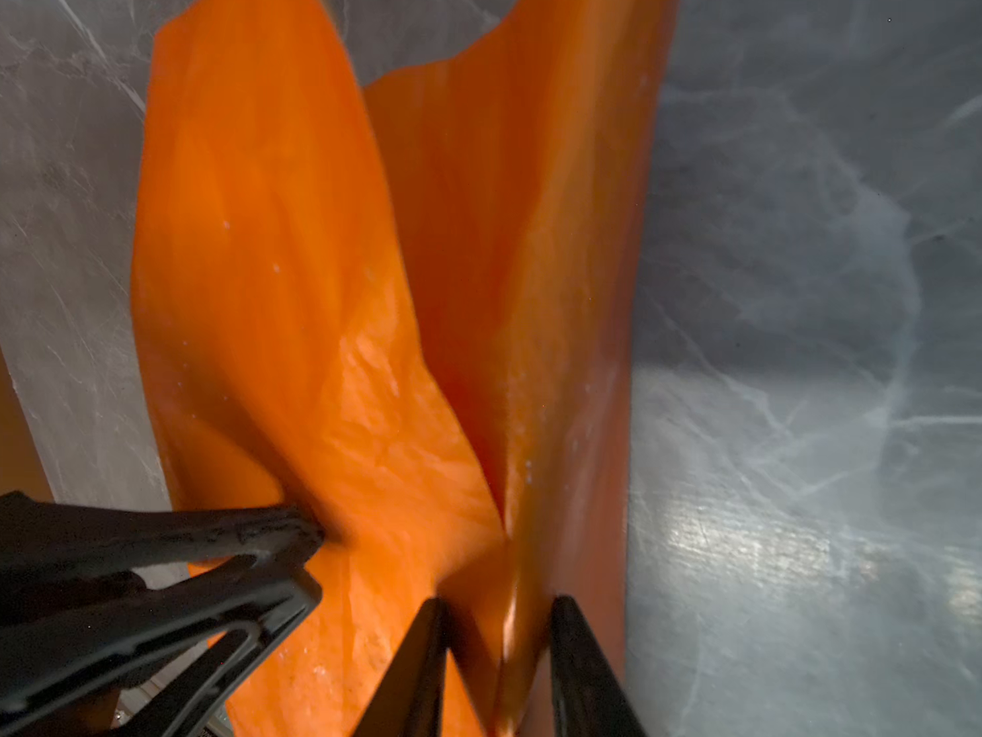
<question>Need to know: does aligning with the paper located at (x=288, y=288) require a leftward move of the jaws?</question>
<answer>yes</answer>
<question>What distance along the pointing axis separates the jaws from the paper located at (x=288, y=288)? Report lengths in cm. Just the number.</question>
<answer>2.6</answer>
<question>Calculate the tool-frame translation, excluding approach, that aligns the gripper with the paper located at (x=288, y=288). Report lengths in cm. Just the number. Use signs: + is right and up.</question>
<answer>(-4.4, 6.0)</answer>
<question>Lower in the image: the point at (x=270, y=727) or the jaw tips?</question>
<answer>the point at (x=270, y=727)</answer>
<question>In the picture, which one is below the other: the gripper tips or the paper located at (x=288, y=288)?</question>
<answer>the gripper tips</answer>
